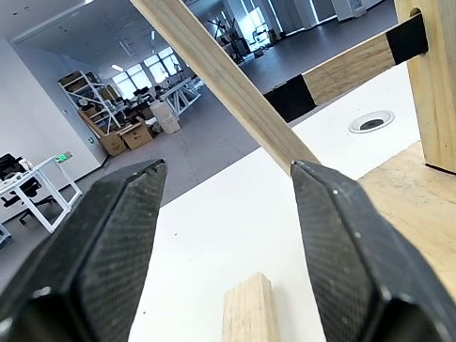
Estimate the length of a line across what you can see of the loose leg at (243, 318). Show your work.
Physical size ≈ 3.7 cm
Edges: (223, 318), (276, 318)
Size in pixels = 276 − 223 = 53 px
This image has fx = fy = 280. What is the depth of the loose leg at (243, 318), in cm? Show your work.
Depth = focal length × physical size / size in pixels = 280 × 3.7 / 53 = 19.5 cm
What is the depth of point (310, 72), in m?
0.184
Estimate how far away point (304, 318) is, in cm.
20.0
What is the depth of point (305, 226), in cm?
8.7
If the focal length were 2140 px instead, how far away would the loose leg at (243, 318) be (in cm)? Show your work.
Depth = focal length × physical size / size in pixels = 2140 × 3.7 / 53 = 149.4 cm
